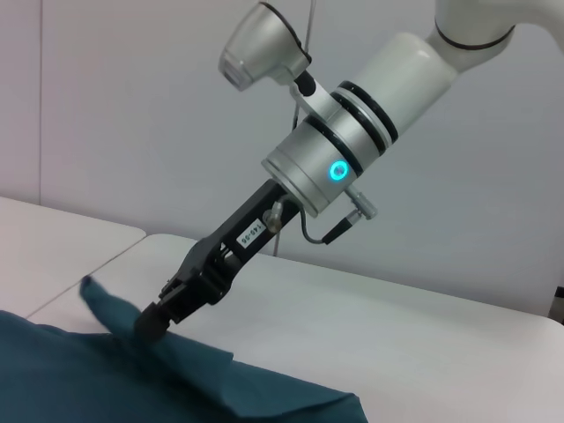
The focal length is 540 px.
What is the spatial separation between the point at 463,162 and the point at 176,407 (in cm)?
46.7

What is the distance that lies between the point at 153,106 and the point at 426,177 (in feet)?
1.260

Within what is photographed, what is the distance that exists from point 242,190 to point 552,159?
400 millimetres

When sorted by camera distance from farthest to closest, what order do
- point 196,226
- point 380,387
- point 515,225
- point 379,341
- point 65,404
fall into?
point 196,226 → point 515,225 → point 379,341 → point 380,387 → point 65,404

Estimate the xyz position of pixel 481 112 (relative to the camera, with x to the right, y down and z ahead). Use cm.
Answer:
(25.2, -12.6, 66.6)

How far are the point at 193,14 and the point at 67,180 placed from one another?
316 mm

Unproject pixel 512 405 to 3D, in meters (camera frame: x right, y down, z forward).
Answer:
(0.220, 0.178, 0.505)

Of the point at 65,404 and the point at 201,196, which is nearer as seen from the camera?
the point at 65,404

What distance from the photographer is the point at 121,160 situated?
78.9 centimetres

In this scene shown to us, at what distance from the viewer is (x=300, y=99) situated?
0.410 m

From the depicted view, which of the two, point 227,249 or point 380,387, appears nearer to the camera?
point 227,249

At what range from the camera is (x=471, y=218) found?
0.709m

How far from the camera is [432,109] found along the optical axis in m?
0.675

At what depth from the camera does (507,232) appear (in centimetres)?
70.5

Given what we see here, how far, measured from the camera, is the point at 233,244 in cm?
42.8

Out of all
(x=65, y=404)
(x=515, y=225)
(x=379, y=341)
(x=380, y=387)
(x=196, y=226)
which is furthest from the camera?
(x=196, y=226)

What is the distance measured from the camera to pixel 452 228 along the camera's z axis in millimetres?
717

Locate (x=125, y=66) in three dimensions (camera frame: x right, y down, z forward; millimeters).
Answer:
(-208, -205, 745)

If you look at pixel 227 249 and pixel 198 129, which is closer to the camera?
pixel 227 249

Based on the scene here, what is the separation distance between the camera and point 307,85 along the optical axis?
40.6 centimetres

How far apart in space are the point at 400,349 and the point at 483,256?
8.77 inches

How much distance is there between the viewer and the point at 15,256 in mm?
655

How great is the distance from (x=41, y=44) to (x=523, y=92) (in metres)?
0.643
